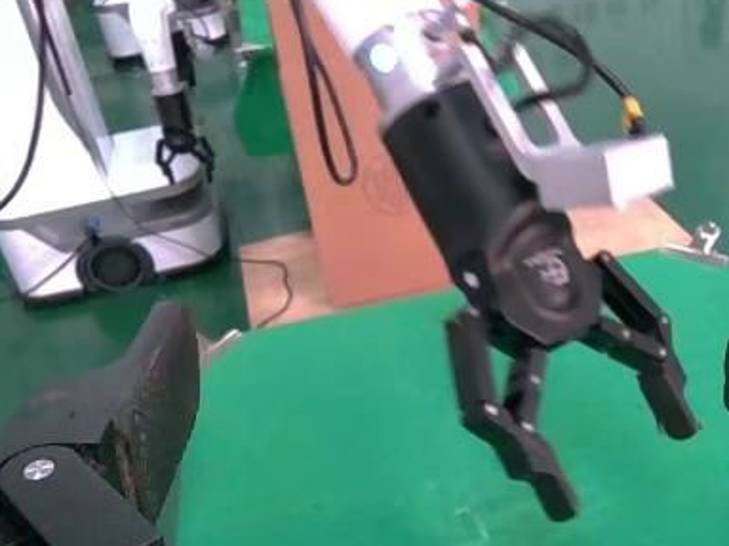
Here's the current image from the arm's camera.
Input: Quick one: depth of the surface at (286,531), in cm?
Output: 64.0 centimetres
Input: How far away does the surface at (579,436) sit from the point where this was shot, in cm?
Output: 69.4 centimetres
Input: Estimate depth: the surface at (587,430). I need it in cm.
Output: 69.9 centimetres
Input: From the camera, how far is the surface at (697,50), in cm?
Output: 134.5 centimetres
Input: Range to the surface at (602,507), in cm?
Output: 62.9 centimetres
